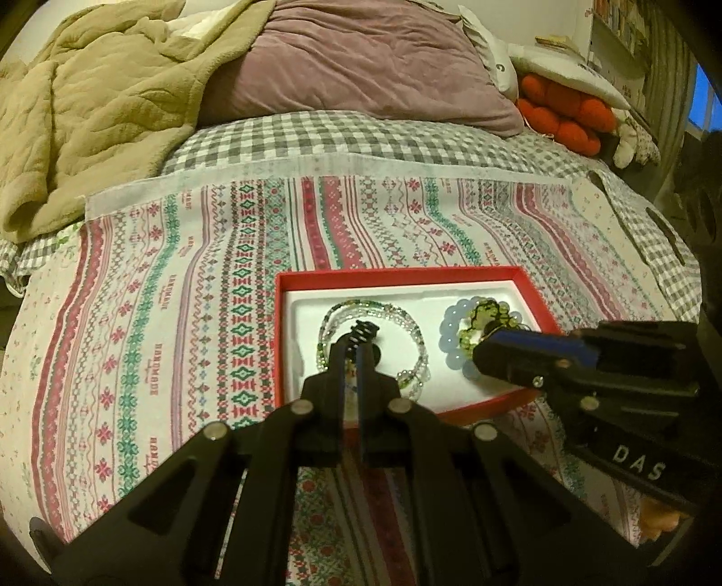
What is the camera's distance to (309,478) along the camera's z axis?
12.8 cm

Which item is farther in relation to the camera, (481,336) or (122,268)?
(122,268)

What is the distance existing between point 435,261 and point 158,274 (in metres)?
0.26

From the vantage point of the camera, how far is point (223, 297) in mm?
202

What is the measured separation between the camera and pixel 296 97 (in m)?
0.44

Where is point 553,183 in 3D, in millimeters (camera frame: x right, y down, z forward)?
(353, -176, 363)

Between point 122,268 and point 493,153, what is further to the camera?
point 493,153

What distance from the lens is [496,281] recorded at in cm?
18.8

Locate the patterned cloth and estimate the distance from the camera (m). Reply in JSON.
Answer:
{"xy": [181, 316], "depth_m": 0.184}

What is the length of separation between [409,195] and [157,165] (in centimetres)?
32.7

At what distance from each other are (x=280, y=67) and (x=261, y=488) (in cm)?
59.6

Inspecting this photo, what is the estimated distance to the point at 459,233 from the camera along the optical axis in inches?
10.95

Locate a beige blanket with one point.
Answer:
[90, 113]

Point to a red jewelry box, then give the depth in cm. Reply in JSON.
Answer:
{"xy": [409, 275], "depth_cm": 17.2}

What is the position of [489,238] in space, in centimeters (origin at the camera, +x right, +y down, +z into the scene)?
(15.4, -5.1, 27.7)

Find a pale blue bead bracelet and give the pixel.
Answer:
(451, 325)

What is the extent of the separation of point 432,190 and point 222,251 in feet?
0.81

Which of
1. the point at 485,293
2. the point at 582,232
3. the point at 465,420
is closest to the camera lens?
the point at 465,420

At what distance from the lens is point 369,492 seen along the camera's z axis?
0.12m

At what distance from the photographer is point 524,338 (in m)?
0.11

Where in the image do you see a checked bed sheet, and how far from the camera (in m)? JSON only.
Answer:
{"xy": [316, 140], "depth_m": 0.332}

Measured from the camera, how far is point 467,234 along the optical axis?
27.9 centimetres

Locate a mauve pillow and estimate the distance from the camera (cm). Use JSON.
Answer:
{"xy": [361, 59], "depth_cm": 44.4}
